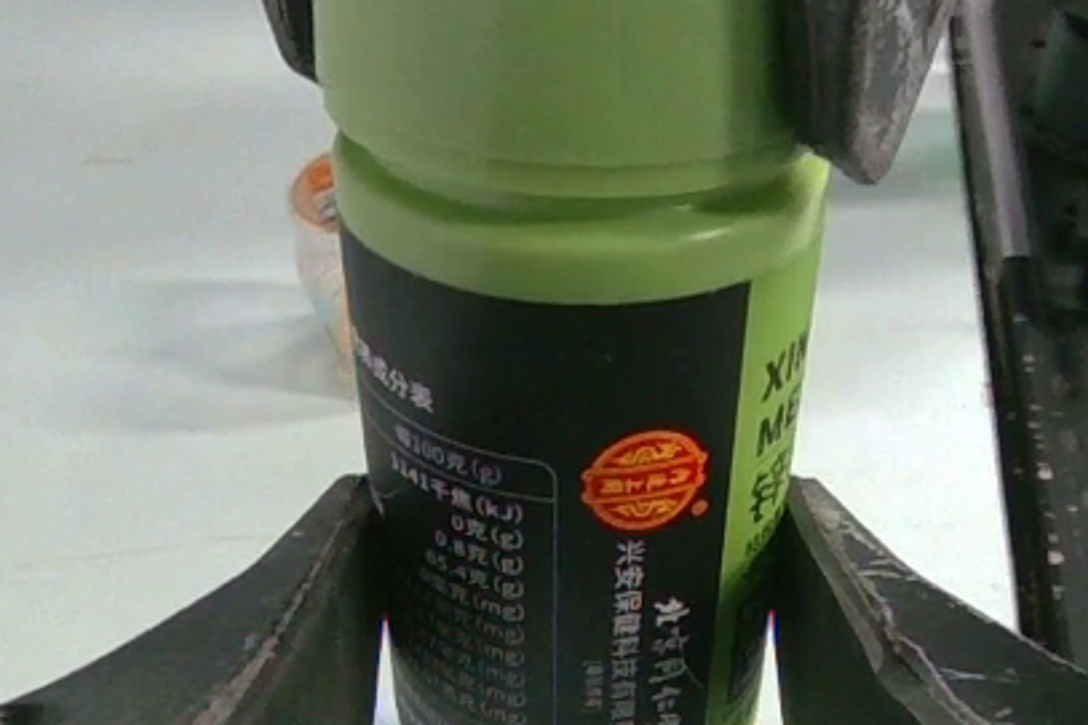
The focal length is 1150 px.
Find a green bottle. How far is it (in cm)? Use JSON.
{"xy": [578, 172], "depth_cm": 9.1}
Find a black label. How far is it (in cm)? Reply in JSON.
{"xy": [546, 410], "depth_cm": 10.4}
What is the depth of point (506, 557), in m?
0.115
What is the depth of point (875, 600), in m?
0.101
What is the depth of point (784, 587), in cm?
12.7
